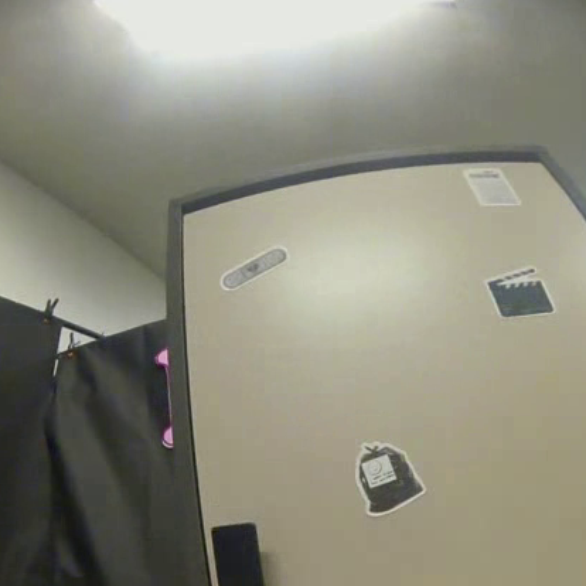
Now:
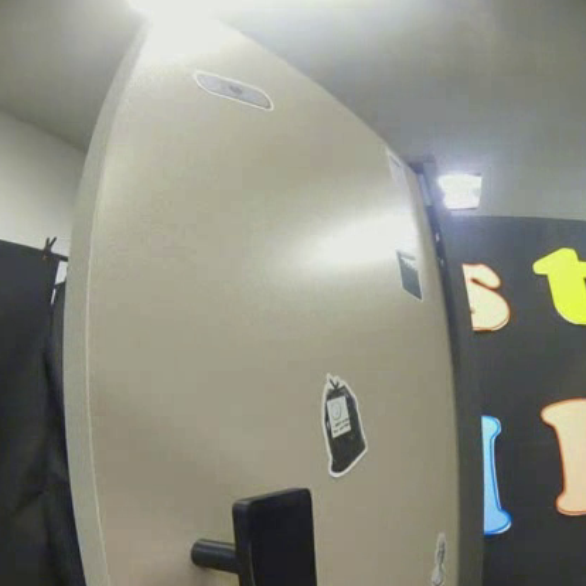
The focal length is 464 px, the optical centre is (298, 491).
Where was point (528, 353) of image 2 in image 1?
hidden
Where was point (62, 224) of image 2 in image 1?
[60, 285]
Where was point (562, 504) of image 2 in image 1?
out of view
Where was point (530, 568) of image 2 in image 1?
out of view
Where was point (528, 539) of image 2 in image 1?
out of view
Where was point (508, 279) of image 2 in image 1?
hidden
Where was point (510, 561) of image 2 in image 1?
out of view
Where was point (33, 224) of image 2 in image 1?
[27, 283]
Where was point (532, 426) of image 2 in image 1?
out of view
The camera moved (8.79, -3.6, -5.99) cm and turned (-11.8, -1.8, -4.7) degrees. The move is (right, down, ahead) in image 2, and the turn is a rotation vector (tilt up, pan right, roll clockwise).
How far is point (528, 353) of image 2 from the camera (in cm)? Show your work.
Match in image 1: hidden, so can't triangulate
Depth by eye ≈ 106.5 cm
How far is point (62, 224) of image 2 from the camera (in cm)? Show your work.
Match in image 1: (60, 285)
Lens distortion: too large to triangulate
Depth by eye ≈ 134.9 cm
